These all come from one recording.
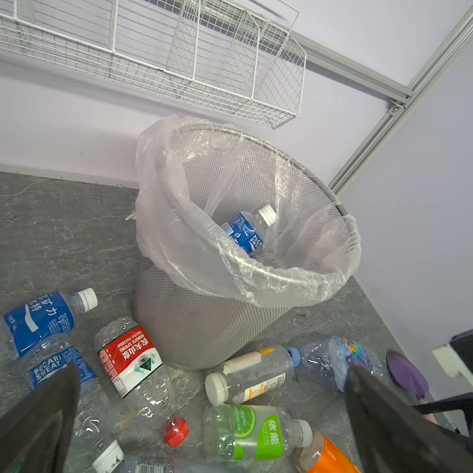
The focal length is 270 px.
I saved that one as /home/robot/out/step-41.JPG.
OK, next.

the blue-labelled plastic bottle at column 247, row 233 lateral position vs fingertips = 7 centimeters to the right
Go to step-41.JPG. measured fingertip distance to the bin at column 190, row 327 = 26 centimeters
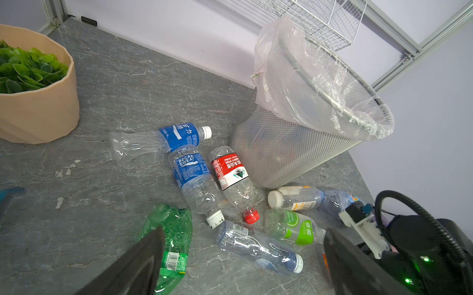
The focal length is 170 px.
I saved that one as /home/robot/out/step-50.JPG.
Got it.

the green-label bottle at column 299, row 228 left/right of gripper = right
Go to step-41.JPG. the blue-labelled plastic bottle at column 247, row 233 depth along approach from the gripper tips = 32 centimeters
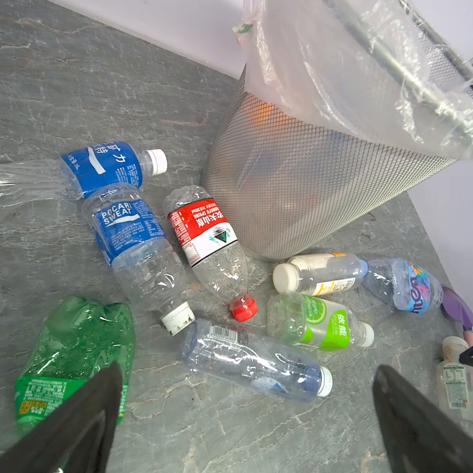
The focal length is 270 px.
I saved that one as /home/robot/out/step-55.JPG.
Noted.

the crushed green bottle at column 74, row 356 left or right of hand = left
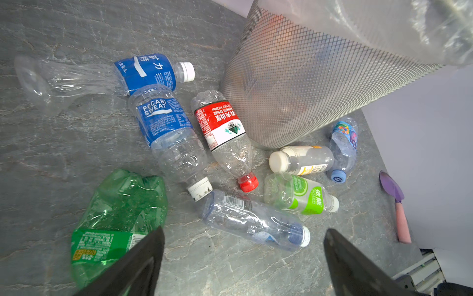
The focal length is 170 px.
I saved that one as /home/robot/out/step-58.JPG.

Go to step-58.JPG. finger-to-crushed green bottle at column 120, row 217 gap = 17 centimeters
